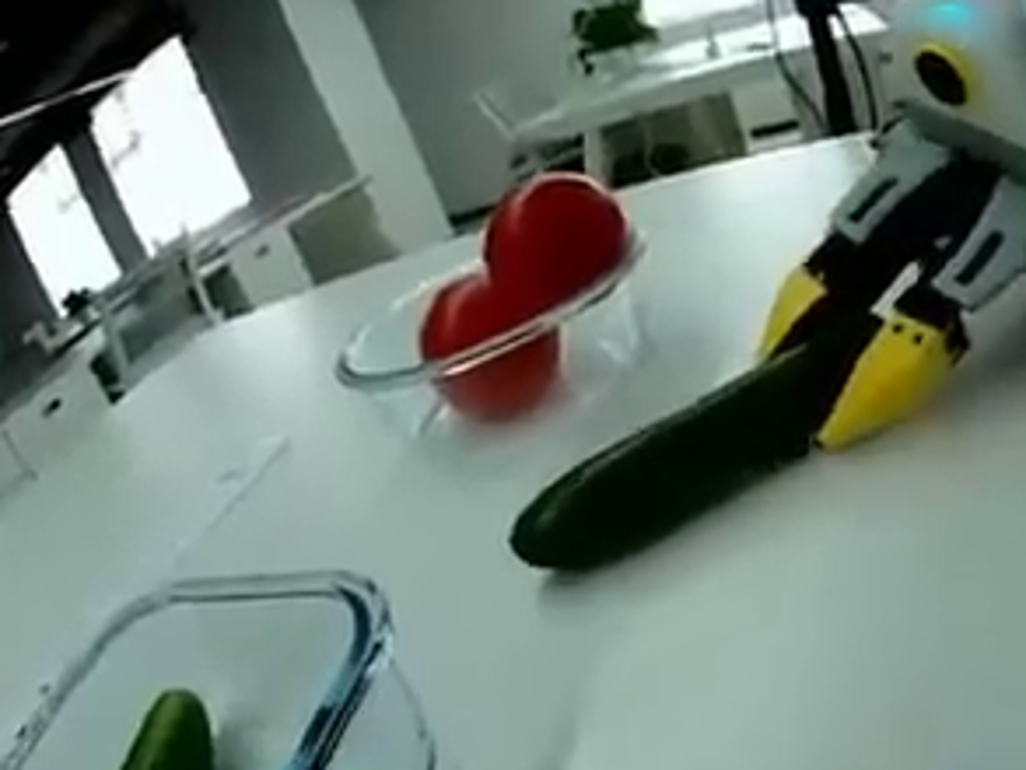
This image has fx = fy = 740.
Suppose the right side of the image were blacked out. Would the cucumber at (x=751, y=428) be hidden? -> yes
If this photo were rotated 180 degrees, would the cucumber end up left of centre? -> yes
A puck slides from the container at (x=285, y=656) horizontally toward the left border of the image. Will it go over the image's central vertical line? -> no
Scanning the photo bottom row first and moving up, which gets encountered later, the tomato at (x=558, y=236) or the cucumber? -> the tomato
